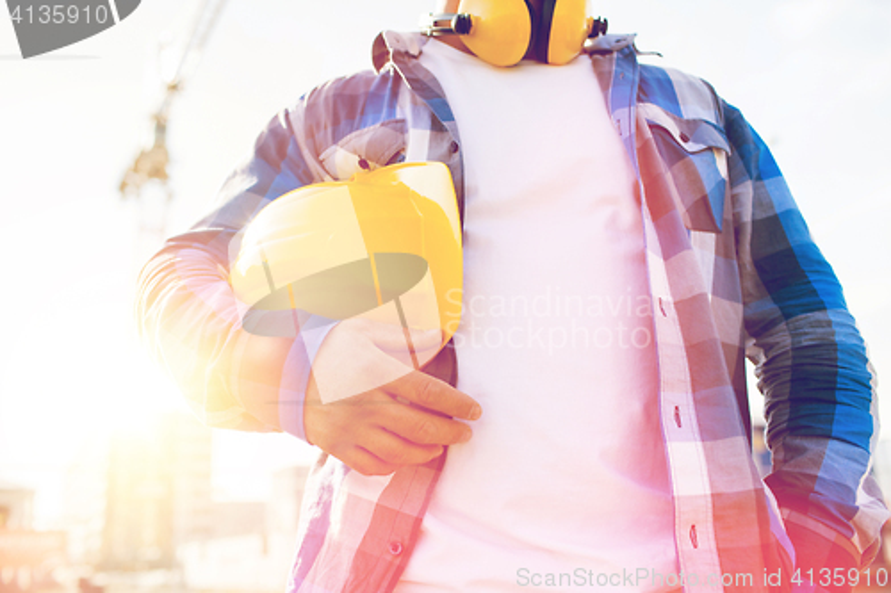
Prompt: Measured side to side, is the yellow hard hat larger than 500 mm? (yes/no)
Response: No

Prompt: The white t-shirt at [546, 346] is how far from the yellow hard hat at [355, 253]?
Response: 194 mm

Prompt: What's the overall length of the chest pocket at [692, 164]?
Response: 144 mm

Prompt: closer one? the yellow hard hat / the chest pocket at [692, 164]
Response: The yellow hard hat

